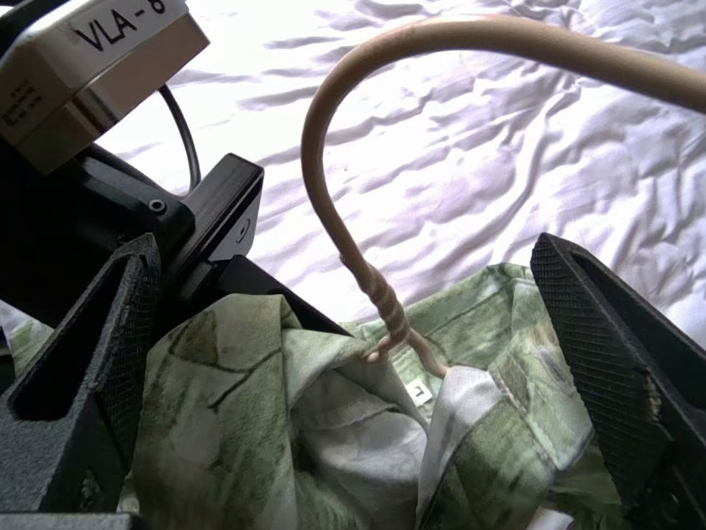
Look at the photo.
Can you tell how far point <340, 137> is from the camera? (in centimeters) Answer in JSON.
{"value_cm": 59.5}
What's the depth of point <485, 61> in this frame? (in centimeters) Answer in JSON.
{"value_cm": 65.0}
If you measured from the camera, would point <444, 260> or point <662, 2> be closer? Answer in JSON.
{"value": "point <444, 260>"}
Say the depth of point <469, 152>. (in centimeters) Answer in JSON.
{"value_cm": 61.3}
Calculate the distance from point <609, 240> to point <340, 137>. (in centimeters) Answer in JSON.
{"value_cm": 31.0}
